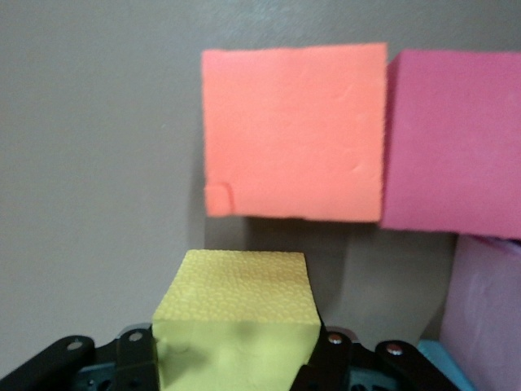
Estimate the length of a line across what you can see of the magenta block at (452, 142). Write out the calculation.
Actual span ≈ 5.8 cm
Opposite edges: (450, 231), (455, 52)
Apparent span = √((455 - 450)² + (231 - 52)²) = 179 px
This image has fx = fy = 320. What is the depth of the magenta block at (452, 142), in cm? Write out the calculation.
Distance from the camera = focal length · actual span / apparent span = 320 · 5.8 / 179 = 10.4 cm
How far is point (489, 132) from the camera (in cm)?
10.1
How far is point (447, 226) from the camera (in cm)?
10.6
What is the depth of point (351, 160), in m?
0.107
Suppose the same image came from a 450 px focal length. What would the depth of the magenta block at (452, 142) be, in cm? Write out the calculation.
Distance from the camera = focal length · actual span / apparent span = 450 · 5.8 / 179 = 14.6 cm
